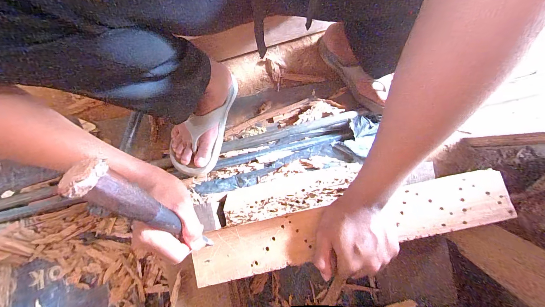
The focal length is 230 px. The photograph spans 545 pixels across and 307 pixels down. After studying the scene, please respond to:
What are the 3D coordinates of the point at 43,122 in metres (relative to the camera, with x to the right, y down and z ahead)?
(-0.246, -0.033, 0.248)

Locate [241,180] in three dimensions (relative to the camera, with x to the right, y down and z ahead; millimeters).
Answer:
(-71, 62, 527)

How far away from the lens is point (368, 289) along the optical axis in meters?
0.467

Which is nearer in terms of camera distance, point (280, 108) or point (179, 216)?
point (179, 216)

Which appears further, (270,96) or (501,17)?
(270,96)

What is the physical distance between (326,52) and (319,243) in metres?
0.473

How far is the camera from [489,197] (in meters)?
0.337

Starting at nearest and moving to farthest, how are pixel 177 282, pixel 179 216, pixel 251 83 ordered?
pixel 179 216 < pixel 177 282 < pixel 251 83

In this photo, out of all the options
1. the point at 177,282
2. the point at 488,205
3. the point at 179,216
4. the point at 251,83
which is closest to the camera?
the point at 179,216

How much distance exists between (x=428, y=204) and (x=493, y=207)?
91mm

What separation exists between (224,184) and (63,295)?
415 millimetres

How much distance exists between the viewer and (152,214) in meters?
0.253

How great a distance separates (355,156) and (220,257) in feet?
1.169

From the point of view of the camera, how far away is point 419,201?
0.343m

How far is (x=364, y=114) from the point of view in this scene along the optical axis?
548 millimetres

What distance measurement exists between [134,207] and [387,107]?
28.2cm

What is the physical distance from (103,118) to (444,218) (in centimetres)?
77.2

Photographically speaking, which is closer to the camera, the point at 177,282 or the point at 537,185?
the point at 177,282

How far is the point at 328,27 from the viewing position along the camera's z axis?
0.578 metres

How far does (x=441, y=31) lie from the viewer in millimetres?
171

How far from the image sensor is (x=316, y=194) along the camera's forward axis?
471 millimetres

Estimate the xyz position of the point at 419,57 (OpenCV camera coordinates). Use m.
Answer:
(0.127, -0.083, 0.198)

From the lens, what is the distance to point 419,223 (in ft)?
1.098
